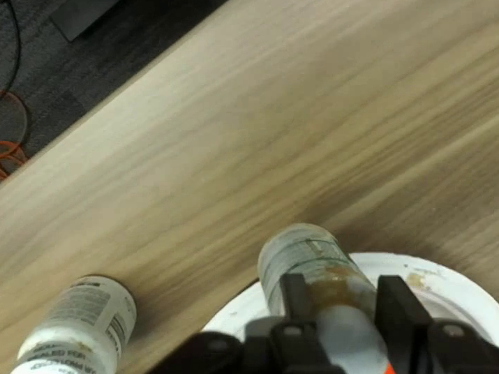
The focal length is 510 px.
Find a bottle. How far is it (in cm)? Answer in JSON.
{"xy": [70, 352], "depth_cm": 23.3}
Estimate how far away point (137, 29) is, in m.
1.236
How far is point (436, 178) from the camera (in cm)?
28.0
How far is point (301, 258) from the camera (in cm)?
19.9
